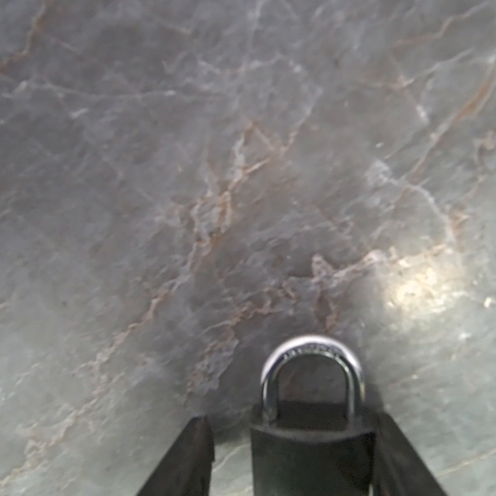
How big is the gap between the gripper tips and the black padlock @ 311,469?
13 millimetres
